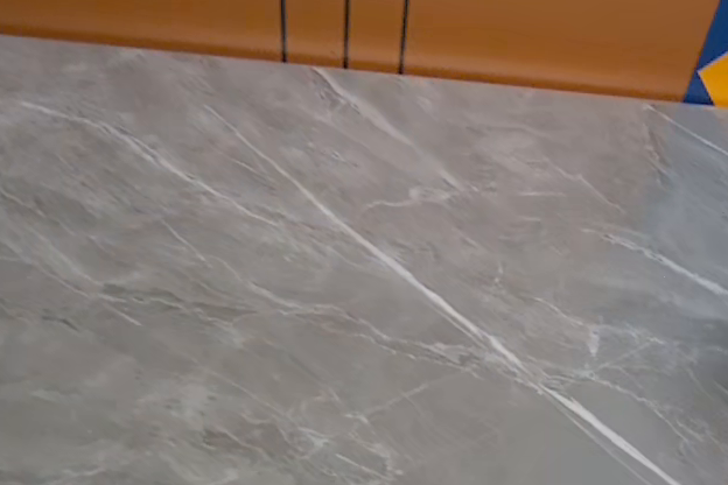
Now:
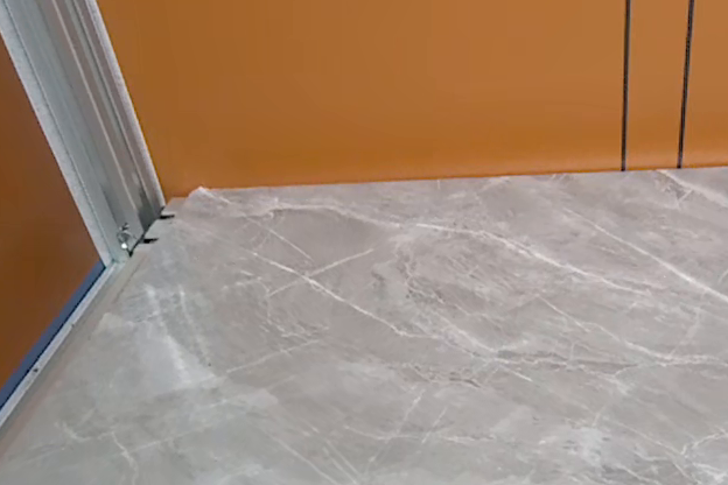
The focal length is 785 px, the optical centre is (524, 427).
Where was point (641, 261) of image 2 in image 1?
[278, 184]
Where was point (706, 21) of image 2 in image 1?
out of view
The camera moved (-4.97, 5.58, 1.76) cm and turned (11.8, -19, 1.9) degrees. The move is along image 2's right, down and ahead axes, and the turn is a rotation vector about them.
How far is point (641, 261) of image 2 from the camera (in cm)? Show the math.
Match in image 1: (278, 184)
Lens distortion: small, but non-square pixels can throw off triangulation
Depth ≈ 41.6 cm
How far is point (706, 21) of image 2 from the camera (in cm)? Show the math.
Match in image 1: out of view, so can't triangulate
Depth ≈ 47.3 cm
